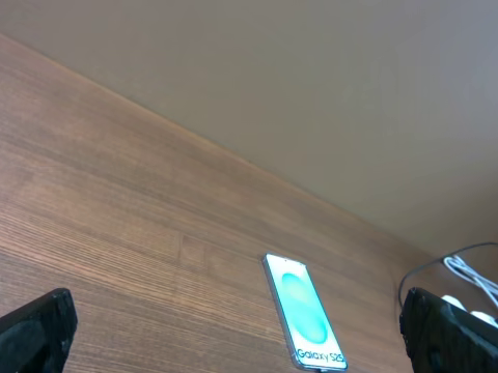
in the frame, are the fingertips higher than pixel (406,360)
Yes
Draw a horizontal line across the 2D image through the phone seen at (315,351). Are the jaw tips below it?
No
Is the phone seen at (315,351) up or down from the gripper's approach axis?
Down
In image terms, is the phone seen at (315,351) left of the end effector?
No
